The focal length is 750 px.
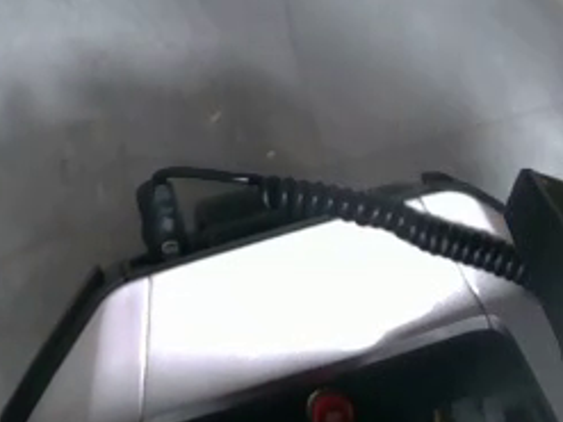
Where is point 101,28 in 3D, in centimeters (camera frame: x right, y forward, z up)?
(-16.2, 65.3, 16.3)

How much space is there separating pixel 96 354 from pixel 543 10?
22.11 inches

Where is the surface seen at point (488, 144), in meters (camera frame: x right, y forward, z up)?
(0.200, 0.765, 0.064)

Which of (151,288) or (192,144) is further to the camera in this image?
(192,144)

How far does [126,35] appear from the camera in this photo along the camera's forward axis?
660 mm

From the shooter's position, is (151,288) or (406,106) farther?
(406,106)

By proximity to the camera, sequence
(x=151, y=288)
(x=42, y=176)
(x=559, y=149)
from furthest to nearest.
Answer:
(x=559, y=149), (x=42, y=176), (x=151, y=288)

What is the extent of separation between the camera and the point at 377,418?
0.50 metres

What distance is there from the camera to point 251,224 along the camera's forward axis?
0.47 m

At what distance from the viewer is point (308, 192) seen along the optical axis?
463 millimetres

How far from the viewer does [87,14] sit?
64.9 cm

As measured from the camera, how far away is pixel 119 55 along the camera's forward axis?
66.0 centimetres

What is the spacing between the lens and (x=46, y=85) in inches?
25.39

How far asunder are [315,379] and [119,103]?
0.32 meters

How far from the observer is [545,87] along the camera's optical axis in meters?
0.78

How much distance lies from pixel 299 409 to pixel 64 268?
0.959 ft

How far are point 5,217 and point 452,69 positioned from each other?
1.464 feet

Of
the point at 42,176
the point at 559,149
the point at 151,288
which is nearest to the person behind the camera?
the point at 151,288

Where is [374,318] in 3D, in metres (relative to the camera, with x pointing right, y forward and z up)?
(0.057, 0.482, -0.068)

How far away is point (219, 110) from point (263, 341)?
0.941ft

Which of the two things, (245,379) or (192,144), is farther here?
(192,144)

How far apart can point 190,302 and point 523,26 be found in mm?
484

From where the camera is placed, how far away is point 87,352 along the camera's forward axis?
1.468 ft
